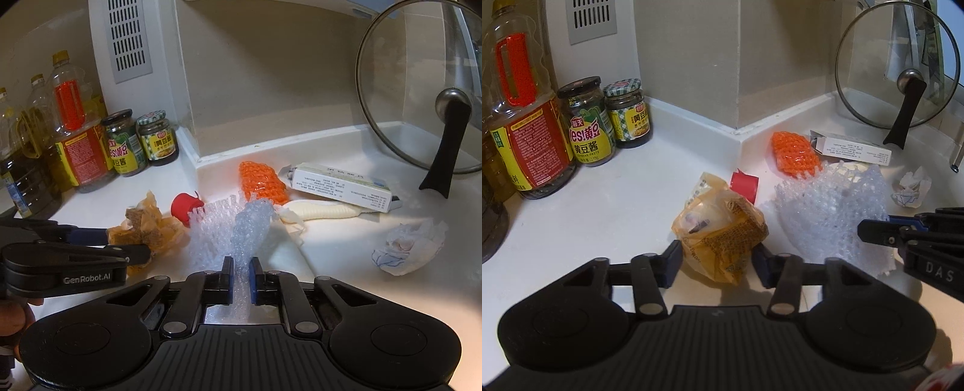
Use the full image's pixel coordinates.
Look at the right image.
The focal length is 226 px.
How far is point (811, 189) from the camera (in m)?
0.213
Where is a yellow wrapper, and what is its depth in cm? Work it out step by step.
Location: (720, 231)
Endpoints: (694, 270), (740, 195)
Size in pixels = sqrt((740 - 694)^2 + (270 - 195)^2) = 88 px
Physical size: about 6.3 cm
Distance = focal length * physical size / size in pixels = 226 * 6.3 / 88 = 16.2 cm
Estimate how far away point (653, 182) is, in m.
0.270
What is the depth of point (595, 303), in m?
0.058
